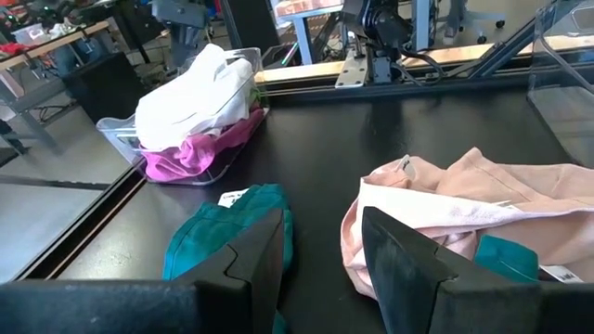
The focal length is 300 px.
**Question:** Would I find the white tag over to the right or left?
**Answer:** right

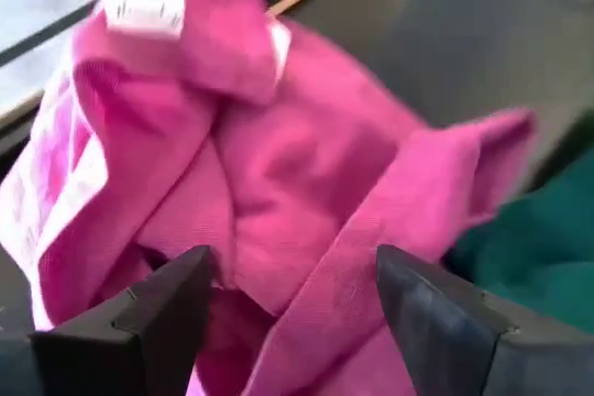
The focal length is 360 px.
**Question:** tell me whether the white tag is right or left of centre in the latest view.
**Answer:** left

